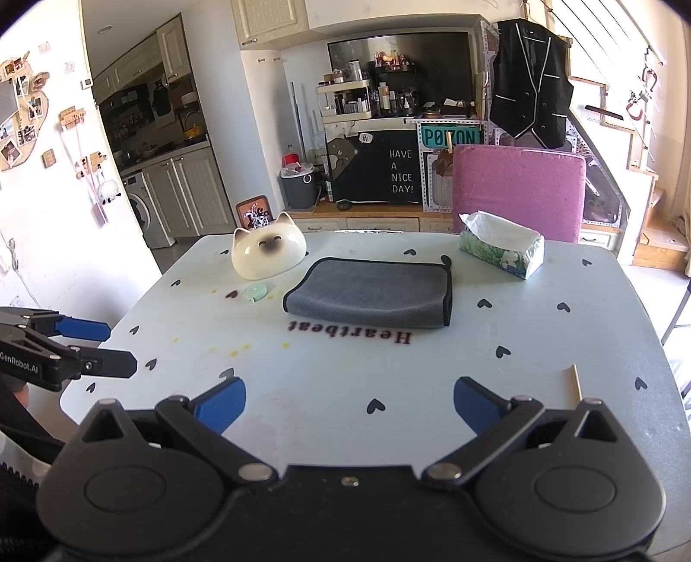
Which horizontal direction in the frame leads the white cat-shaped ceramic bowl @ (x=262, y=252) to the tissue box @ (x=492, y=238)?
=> Right
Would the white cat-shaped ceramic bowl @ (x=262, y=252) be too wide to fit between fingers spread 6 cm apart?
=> Yes
